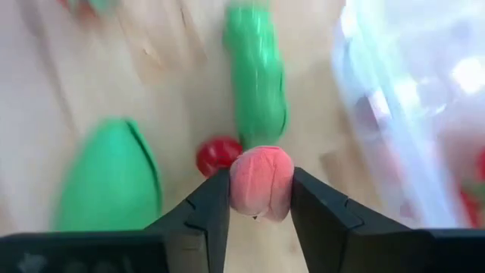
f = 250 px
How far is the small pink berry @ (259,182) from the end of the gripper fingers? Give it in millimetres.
roughly 16 millimetres

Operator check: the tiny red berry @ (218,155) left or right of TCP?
Pretty sure it's left.

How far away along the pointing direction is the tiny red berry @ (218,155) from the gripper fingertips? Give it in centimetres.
3 centimetres more.

